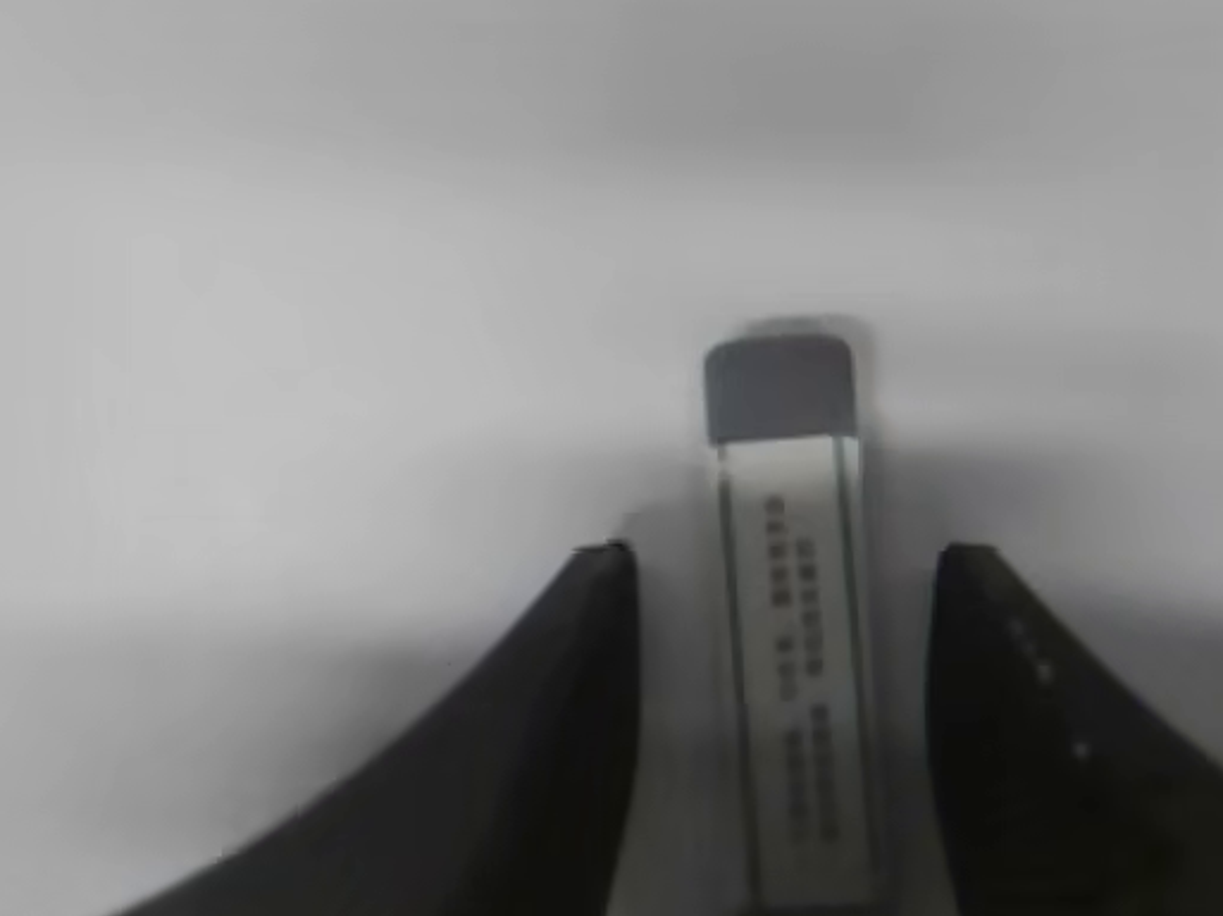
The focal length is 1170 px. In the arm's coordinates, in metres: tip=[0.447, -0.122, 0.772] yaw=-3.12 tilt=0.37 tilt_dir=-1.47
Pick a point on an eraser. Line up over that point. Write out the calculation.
Eraser: pixel (792, 623)
Where the gripper would land: (777, 627)
Gap right in the image ≈ 0.001 m
Gap up in the image ≈ 0.000 m
Image right, in the arm's axes = (cos(yaw), sin(yaw)) = (cos(-3.12), sin(-3.12)) = (-1.000, -0.022)
Image up, in the arm's axes = (-sin(yaw), cos(yaw)) = (0.022, -1.000)
Move = gap right · image right + gap up · image up = 0.001 · (-1.000, -0.022) + 0.000 · (0.022, -1.000) = (-0.001, 0.000) m
New position = tip + move = (0.447, -0.122) + (-0.001, 0.000) = (0.446, -0.122) m
Length of the move = √((-0.001)² + 0.000²) = 0.001 m
Lined up to begin with (within 0.02 m)? 0.001 < 0.02, so yes
